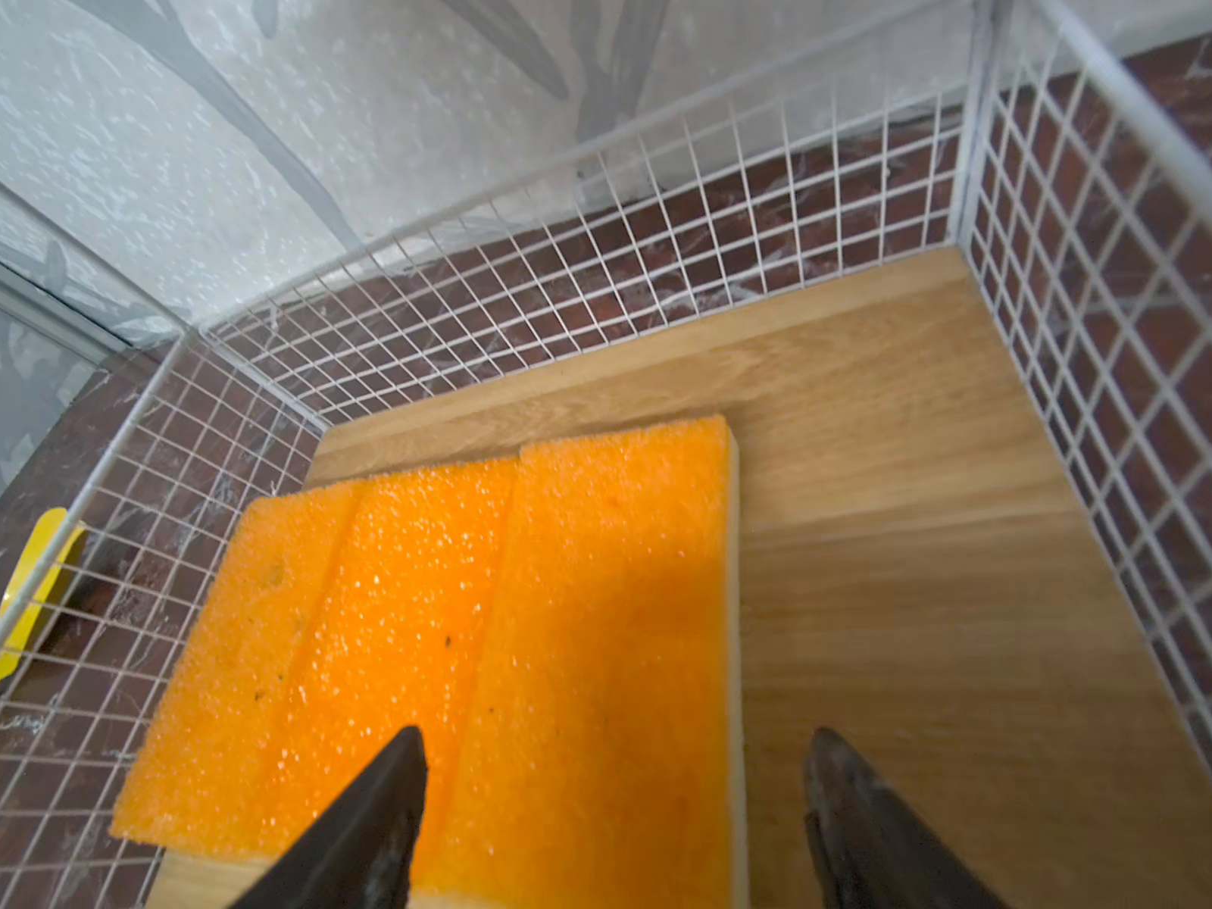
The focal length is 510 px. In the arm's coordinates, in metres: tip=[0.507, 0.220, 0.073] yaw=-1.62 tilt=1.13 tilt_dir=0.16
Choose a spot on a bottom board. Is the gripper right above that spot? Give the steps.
Bottom board: pixel (938, 620)
Spot straight below the gripper: (652, 767)
Gap right in the picture ≈ 0.068 m
Gap up in the picture ≈ 0.026 m
Picture right, in the arm's axes = (cos(yaw), sin(yaw)) = (cos(-1.62), sin(-1.62)) = (-0.049, -0.999)
Picture up, in the arm's axes = (-sin(yaw), cos(yaw)) = (0.999, -0.049)
Move = gap right * picture right + gap up * picture up = 0.068 * (-0.049, -0.999) + 0.026 * (0.999, -0.049) = (0.023, -0.069) m
Target = tip + move = (0.507, 0.220) + (0.023, -0.069) = (0.530, 0.151) m
Length of the move = sqrt(0.023^2 + (-0.069)^2) = 0.073 m
Lined up (within 0.02 m)? 0.073 >= 0.02, so no
